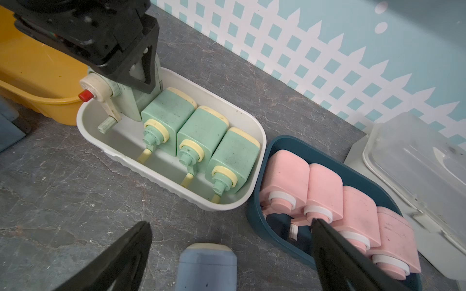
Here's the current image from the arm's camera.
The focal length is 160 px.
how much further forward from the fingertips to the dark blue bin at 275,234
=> 6 cm.
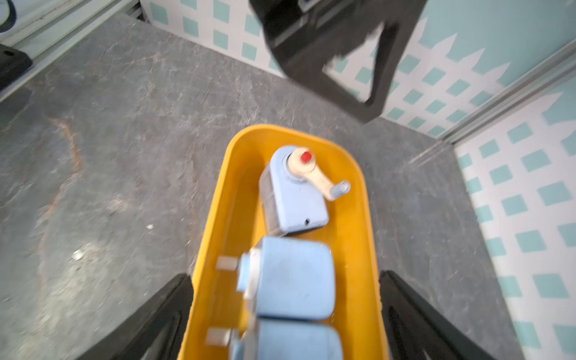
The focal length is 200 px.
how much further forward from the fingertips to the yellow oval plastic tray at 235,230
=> 12 cm.
